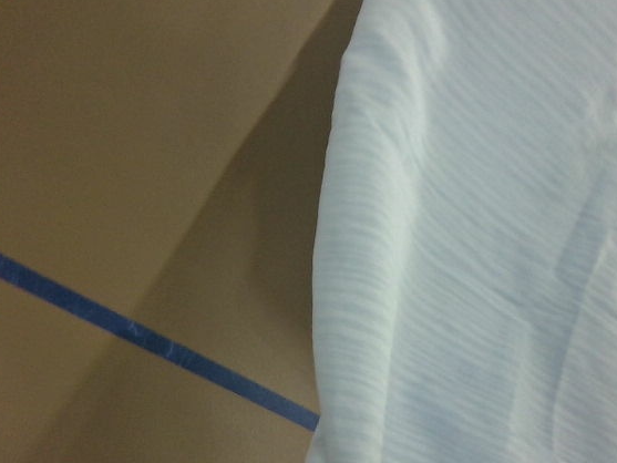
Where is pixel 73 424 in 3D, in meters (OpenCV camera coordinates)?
(-0.111, 0.091, 0.243)

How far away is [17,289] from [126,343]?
0.171ft

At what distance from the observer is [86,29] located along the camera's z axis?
0.22 meters

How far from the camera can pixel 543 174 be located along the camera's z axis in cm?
28.0

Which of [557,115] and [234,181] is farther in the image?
[557,115]

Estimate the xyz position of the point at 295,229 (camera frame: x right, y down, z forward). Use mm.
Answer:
(-6, -1, 253)

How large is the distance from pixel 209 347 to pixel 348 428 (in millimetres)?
111

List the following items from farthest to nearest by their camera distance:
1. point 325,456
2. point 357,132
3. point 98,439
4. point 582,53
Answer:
point 582,53 > point 98,439 > point 357,132 > point 325,456

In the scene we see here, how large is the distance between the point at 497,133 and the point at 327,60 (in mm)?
98

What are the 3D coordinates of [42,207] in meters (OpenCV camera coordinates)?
(-0.114, -0.010, 0.224)

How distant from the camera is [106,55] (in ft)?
0.72

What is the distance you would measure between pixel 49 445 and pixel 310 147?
187 millimetres

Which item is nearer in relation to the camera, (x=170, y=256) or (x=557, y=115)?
(x=170, y=256)

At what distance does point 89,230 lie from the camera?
0.23 metres

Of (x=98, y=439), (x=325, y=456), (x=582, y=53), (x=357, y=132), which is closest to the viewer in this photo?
(x=325, y=456)

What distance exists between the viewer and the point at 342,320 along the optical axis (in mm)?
182

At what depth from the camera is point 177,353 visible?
249mm

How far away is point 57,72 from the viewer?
8.51 inches

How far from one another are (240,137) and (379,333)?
11.3 centimetres

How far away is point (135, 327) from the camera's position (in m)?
0.24

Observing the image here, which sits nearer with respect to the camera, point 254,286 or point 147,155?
point 147,155

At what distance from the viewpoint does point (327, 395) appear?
16.8 cm

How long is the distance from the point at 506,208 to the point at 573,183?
0.147 feet
